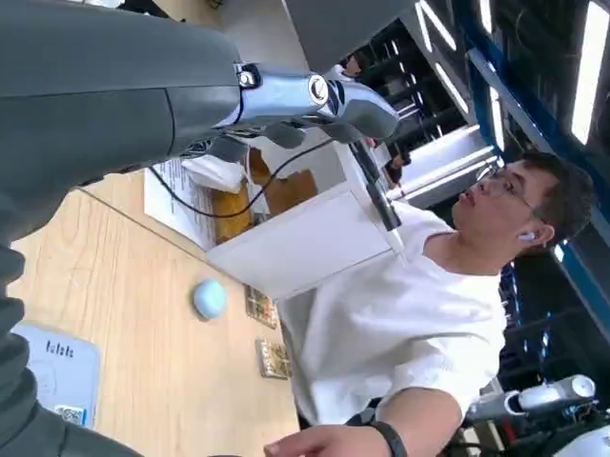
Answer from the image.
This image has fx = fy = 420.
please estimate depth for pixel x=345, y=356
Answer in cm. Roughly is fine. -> Around 75 cm.
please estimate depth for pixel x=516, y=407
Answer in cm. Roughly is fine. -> Around 181 cm.
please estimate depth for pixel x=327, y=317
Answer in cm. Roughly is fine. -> Around 79 cm.
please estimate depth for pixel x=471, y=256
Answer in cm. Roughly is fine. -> Around 75 cm.
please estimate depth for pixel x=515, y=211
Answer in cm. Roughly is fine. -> Around 71 cm.
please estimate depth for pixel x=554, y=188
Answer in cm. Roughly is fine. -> Around 70 cm.
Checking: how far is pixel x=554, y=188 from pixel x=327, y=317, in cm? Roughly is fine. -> Around 45 cm.
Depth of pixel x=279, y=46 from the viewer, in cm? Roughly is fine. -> Around 107 cm.
